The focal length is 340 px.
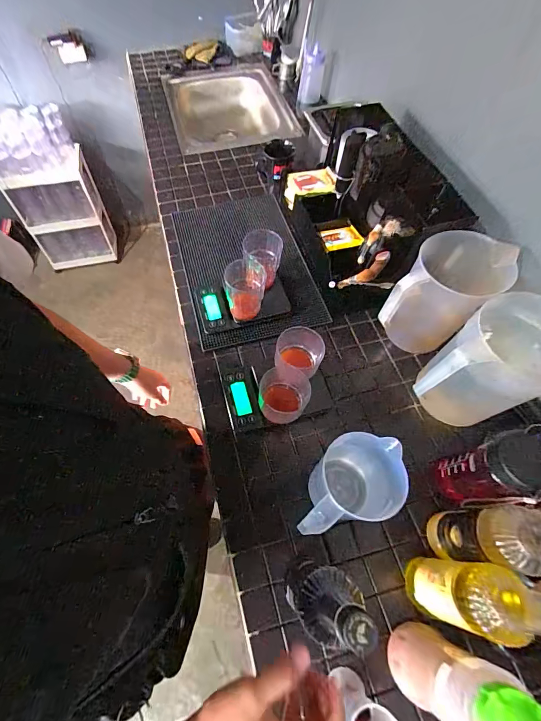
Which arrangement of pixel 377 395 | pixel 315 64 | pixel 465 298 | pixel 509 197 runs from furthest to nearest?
pixel 509 197
pixel 315 64
pixel 377 395
pixel 465 298

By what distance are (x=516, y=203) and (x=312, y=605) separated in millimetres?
1394

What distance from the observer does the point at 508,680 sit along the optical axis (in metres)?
0.38

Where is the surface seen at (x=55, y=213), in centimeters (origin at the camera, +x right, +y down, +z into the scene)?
(-113.1, -77.4, 164.1)

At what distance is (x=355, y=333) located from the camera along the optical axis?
2.535 feet

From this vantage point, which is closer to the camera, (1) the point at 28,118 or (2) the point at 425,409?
(2) the point at 425,409

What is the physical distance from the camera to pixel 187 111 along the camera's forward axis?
1.30m

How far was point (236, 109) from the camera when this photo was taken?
1.43 m

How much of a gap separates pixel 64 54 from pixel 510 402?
6.246ft

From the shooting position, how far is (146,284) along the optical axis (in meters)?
1.94

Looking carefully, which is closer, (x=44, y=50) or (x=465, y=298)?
(x=465, y=298)

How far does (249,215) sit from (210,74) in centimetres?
93.0

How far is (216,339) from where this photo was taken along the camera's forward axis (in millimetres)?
731

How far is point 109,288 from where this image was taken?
1894mm

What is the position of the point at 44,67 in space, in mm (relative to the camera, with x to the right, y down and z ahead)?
(-964, -1251, 1292)

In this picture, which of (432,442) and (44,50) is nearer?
(432,442)

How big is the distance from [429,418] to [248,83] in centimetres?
143.9

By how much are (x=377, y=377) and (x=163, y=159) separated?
0.92 m

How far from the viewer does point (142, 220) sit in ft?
7.10

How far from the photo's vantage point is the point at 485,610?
1.348ft

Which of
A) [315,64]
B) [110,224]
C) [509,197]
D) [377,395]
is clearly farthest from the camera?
[110,224]

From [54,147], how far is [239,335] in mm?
1427

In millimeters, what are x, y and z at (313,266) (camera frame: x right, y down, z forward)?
(100, -240, 861)
